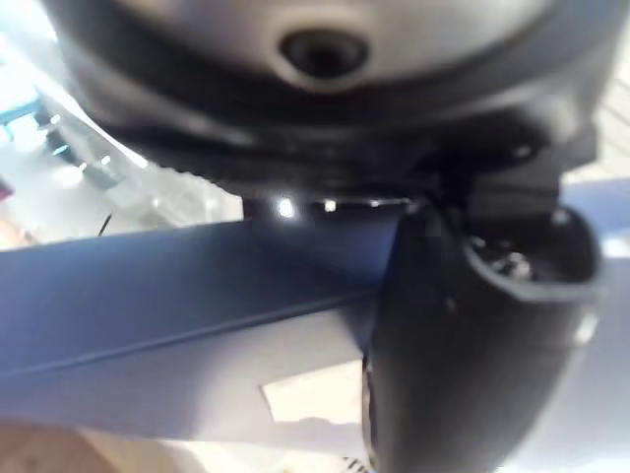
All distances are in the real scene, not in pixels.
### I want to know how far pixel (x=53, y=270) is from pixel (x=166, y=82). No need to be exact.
approximately 8 cm

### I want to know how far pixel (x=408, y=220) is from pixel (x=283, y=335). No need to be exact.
approximately 5 cm

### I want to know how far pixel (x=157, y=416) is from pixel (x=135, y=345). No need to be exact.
approximately 4 cm

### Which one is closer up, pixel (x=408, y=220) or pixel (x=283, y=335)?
pixel (x=408, y=220)

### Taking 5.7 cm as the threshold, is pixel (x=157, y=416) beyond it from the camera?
yes

